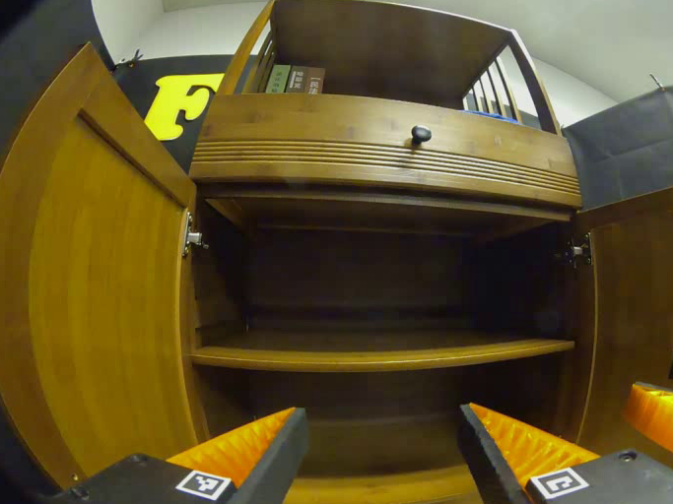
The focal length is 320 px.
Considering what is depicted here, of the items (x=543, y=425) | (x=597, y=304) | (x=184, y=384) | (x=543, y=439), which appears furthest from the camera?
(x=543, y=425)

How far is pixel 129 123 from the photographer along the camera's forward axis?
0.584 ft

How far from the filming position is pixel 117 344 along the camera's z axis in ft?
0.589

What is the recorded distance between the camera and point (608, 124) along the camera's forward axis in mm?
841

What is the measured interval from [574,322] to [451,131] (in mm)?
371

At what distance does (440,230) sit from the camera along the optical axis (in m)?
0.630

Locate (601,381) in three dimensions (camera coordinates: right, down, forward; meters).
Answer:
(0.358, 0.205, 0.283)

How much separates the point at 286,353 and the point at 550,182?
0.461 metres

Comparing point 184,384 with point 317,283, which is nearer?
point 184,384

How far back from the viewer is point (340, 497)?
362mm

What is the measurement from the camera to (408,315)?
2.194ft

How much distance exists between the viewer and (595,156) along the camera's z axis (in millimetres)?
912

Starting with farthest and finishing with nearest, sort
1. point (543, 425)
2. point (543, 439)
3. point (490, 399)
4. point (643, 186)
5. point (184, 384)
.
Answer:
point (643, 186)
point (490, 399)
point (543, 425)
point (184, 384)
point (543, 439)

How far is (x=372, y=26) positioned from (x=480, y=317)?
83.8 centimetres

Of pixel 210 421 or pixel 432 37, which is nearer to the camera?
pixel 210 421

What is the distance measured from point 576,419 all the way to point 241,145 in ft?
2.145

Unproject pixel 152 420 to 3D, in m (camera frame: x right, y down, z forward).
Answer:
(-0.165, 0.158, 0.199)

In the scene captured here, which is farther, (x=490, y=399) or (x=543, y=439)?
(x=490, y=399)

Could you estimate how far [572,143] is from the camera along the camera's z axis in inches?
40.61

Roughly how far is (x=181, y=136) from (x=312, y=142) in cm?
64.2

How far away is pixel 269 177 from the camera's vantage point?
1.173ft

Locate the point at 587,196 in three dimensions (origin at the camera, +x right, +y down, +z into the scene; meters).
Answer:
(0.991, -0.269, 0.949)

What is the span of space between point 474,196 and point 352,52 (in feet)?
1.967
